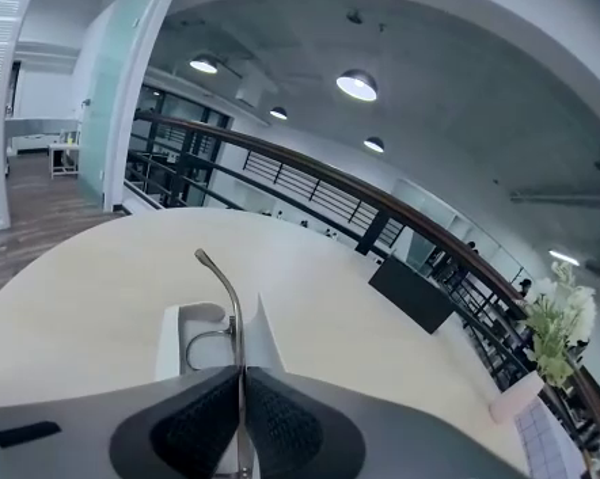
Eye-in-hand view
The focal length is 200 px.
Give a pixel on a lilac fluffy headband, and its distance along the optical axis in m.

not visible

Estimate the camera's range to the spot at pixel (299, 117).

5.89 m

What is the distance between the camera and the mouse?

no mouse in view

From where this photo was taken, how far away is the open case?

0.13 m

